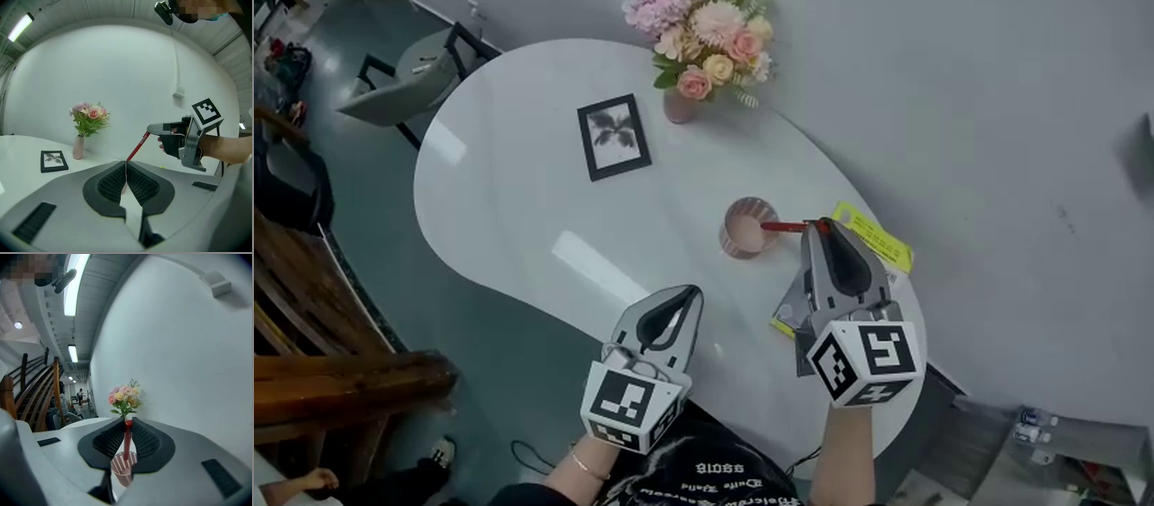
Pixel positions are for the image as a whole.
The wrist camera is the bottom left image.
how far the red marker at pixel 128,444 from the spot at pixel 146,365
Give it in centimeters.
35.9
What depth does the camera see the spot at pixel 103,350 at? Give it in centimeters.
109.0
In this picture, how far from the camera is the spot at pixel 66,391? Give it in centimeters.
395.6
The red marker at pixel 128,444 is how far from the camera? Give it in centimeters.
10.2
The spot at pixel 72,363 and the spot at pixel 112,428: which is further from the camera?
spot at pixel 72,363
